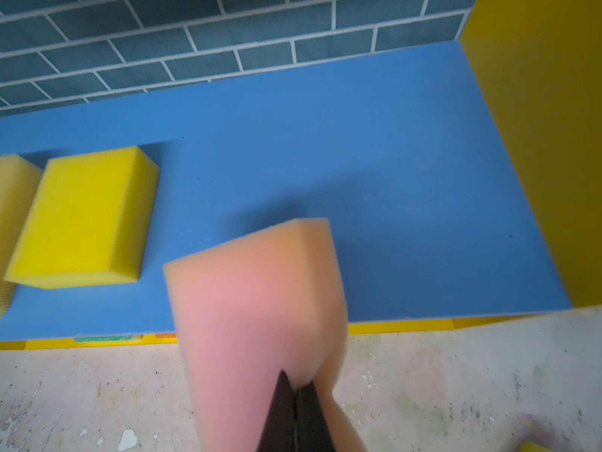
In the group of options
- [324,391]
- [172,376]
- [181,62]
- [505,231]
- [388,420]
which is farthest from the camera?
[181,62]

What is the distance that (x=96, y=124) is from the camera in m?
0.229

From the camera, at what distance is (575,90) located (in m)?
0.135

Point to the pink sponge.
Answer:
(256,297)

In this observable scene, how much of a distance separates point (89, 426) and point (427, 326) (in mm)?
378

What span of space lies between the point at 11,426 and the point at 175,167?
354mm

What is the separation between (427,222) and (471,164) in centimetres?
5.1

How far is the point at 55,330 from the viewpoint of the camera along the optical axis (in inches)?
6.16

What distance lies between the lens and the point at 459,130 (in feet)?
0.606

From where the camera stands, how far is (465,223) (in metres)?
0.158

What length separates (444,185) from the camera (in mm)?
169

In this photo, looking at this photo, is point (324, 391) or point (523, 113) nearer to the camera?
point (324, 391)

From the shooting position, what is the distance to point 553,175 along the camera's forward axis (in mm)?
145

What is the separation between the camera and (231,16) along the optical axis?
372 millimetres

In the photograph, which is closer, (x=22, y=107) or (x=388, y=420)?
(x=388, y=420)

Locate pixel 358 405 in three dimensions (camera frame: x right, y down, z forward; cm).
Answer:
(5.7, 16.6, 24.8)

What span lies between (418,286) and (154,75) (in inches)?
20.44

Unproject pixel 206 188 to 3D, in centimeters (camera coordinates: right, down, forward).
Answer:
(-7.0, -2.5, 18.6)
